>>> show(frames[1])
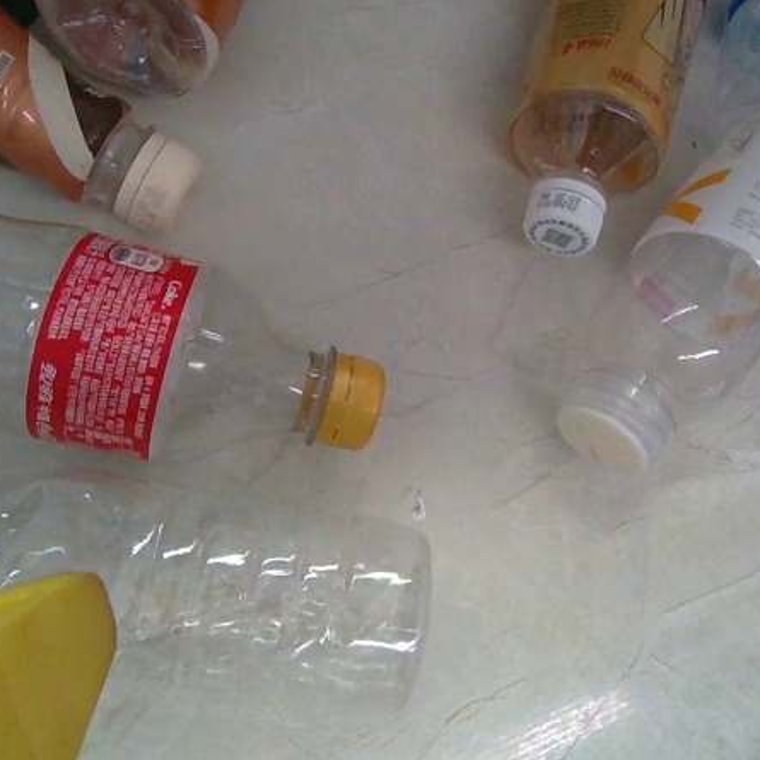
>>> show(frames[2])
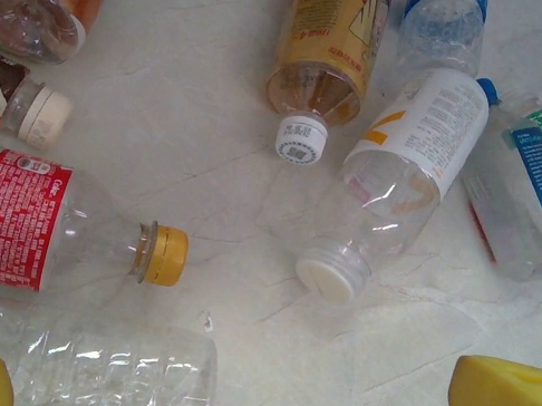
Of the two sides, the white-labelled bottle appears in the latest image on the right.
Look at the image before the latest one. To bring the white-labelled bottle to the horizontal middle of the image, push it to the left.
